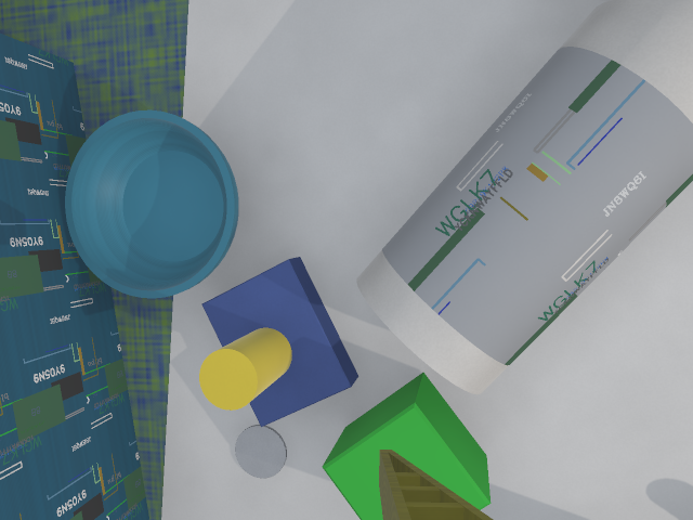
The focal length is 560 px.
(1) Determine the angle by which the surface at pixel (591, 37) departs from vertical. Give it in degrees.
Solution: 37
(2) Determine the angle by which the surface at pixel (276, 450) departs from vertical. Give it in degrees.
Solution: 90
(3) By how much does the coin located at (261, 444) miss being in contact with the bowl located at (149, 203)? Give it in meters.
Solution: 0.074
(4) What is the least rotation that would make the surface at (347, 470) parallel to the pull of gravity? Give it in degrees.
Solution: 90
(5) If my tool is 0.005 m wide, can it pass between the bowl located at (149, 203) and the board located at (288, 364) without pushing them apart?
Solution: yep
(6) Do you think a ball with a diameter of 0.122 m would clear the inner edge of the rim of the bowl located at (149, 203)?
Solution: nope
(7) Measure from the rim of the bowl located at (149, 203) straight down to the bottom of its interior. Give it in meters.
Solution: 0.021
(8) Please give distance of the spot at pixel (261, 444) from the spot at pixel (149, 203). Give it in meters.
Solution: 0.126
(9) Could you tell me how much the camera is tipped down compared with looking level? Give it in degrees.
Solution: 77
